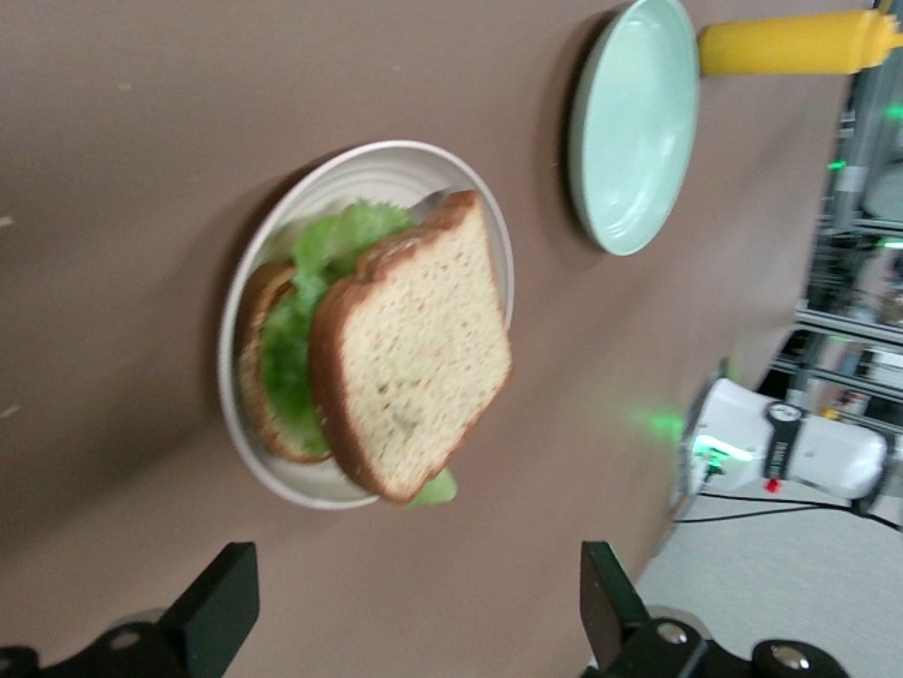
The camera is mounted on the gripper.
Operator: from the fingertips, is the plate at pixel column 400, row 173 under 41 cm away
Robot: Yes.
Operator: from the fingertips, is the slice at pixel column 409, row 363 under 4.6 cm away
Robot: No.
